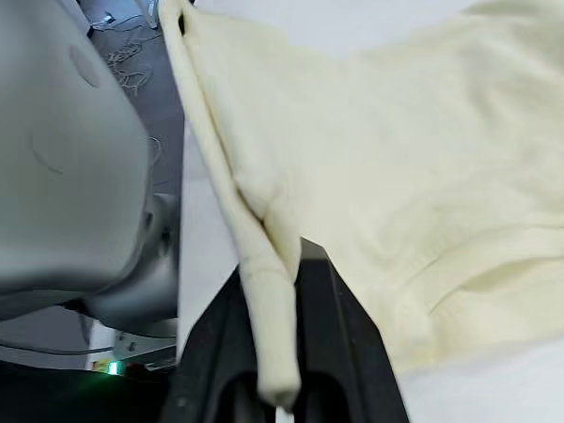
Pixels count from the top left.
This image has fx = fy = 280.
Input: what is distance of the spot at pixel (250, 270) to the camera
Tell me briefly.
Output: Roughly 6.3 centimetres from the viewpoint.
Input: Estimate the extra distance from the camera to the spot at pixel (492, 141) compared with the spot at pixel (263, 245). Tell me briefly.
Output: Estimated 11.7 centimetres.
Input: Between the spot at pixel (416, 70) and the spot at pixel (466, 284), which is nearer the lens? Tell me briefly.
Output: The nearer one is the spot at pixel (466, 284).
